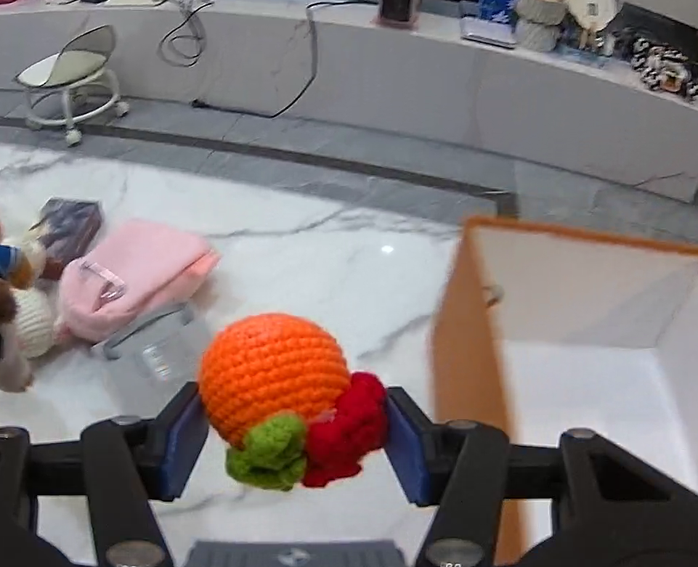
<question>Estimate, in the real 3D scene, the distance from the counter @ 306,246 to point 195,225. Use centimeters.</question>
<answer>Straight line: 10.9 cm.</answer>
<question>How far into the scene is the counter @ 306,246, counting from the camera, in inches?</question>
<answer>Its depth is about 19.3 in.</answer>
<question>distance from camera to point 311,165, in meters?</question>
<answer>Its depth is about 1.361 m.</answer>
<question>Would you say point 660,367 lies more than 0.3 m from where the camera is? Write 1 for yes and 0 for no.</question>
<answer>1</answer>
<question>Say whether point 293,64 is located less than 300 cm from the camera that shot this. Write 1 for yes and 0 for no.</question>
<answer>1</answer>
